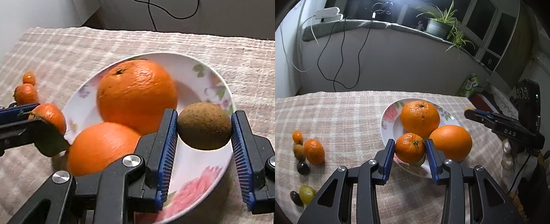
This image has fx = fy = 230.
The depth of the kiwi at (205,126) is 11 cm.
The actual distance between the spot at (274,134) and the kiwi at (205,126) is close to 11 cm.
As far as I can tell, the spot at (146,197) is 7 cm from the camera.
Between the spot at (233,171) and the spot at (258,80), the one closer to the camera is the spot at (233,171).
